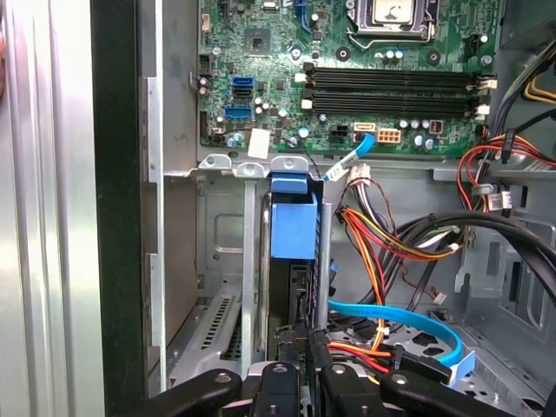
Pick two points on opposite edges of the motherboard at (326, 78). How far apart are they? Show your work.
Actual size: about 24.2 cm
Edges: (197, 78), (495, 78)
Size in pixels = 495 - 197 = 298 px
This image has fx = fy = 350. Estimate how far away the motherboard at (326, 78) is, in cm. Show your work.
Depth = focal length * actual size / size in pixels = 350 * 24.2 / 298 = 28.4 cm
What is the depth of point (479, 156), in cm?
29.4
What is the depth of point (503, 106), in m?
0.28
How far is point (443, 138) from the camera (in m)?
0.29
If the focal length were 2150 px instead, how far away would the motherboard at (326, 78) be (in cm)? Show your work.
Depth = focal length * actual size / size in pixels = 2150 * 24.2 / 298 = 174.6 cm
